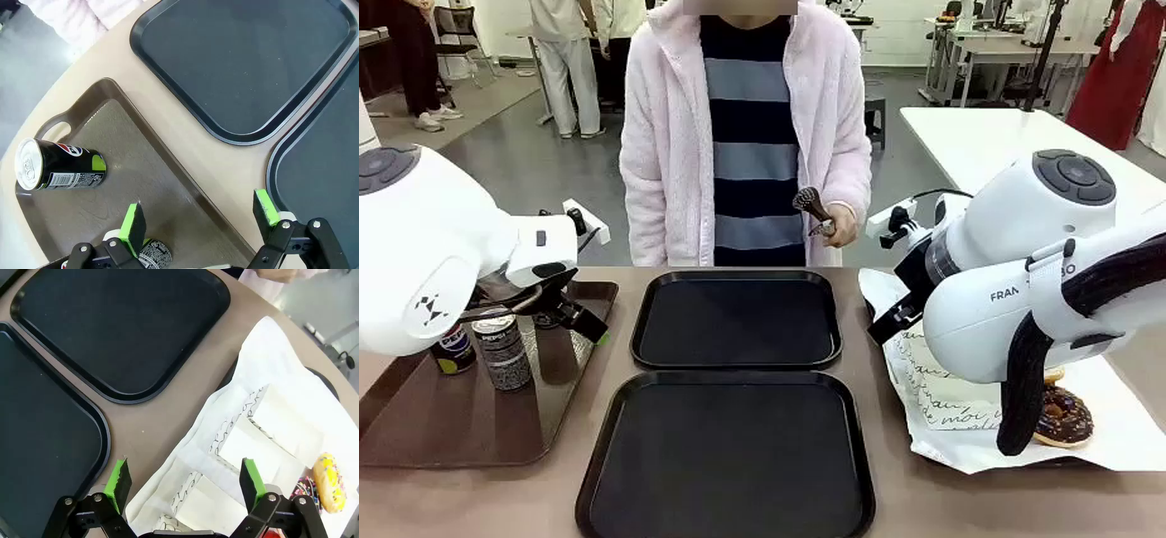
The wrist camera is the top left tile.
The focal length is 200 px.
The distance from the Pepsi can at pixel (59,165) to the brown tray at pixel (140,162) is 0.107 metres.
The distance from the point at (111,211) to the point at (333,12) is 0.487 metres.
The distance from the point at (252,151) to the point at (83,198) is 0.243 metres.
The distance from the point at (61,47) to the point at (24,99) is 0.483 metres.
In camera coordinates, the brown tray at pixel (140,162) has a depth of 0.255 metres.
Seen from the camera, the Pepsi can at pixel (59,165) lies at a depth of 0.172 metres.
